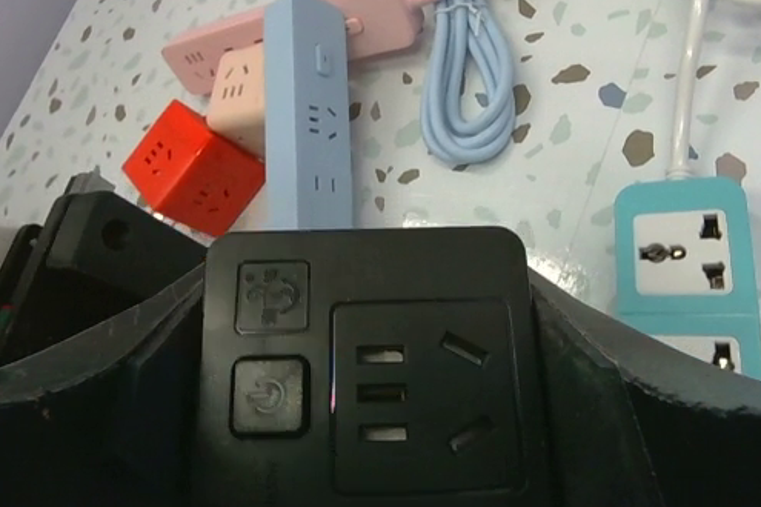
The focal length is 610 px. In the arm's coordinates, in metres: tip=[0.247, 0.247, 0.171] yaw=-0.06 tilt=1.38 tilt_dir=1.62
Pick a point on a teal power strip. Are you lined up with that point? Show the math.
Teal power strip: pixel (686, 271)
Spot straight below the gripper: (549, 374)
Gap right in the picture ≈ 0.066 m
Gap up in the picture ≈ 0.027 m
Picture right, in the arm's axes = (cos(yaw), sin(yaw)) = (cos(-0.06), sin(-0.06)) = (0.998, -0.060)
Picture up, in the arm's axes = (-sin(yaw), cos(yaw)) = (0.060, 0.998)
Move = gap right × picture right + gap up × picture up = 0.066 × (0.998, -0.060) + 0.027 × (0.060, 0.998) = (0.067, 0.023) m
Target = tip + move = (0.247, 0.247) + (0.067, 0.023) = (0.314, 0.270) m
Length of the move = √(0.067² + 0.023²) = 0.071 m
Lined up (within 0.02 m)? 0.071 ≥ 0.02, so no
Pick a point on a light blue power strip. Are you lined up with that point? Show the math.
Light blue power strip: pixel (306, 89)
Spot straight below the gripper: (549, 374)
Gap right in the picture ≈ -0.092 m
Gap up in the picture ≈ 0.148 m
Picture right, in the arm's axes = (cos(yaw), sin(yaw)) = (cos(-0.06), sin(-0.06)) = (0.998, -0.060)
Picture up, in the arm's axes = (-sin(yaw), cos(yaw)) = (0.060, 0.998)
Move = gap right × picture right + gap up × picture up = -0.092 × (0.998, -0.060) + 0.148 × (0.060, 0.998) = (-0.083, 0.153) m
Target = tip + move = (0.247, 0.247) + (-0.083, 0.153) = (0.164, 0.400) m
Length of the move = √((-0.083)² + 0.153²) = 0.174 m
Lined up (within 0.02 m)? 0.174 ≥ 0.02, so no
